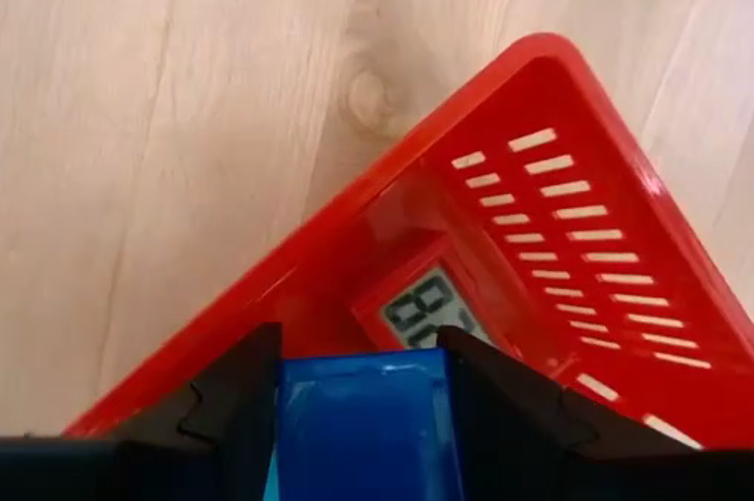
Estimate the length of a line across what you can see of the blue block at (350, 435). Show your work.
Actual size ≈ 3.0 cm
Opposite edges: (278, 435), (457, 435)
Size in pixels = 457 - 278 = 179 px
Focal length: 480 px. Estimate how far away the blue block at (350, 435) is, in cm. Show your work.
Distance from the camera = focal length · actual size / size in pixels = 480 · 3.0 / 179 = 8.0 cm
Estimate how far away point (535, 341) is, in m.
0.16
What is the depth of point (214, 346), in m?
0.09
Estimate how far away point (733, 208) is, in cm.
16.6
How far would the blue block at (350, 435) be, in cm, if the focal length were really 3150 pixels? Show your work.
Distance from the camera = focal length · actual size / size in pixels = 3150 · 3.0 / 179 = 52.8 cm
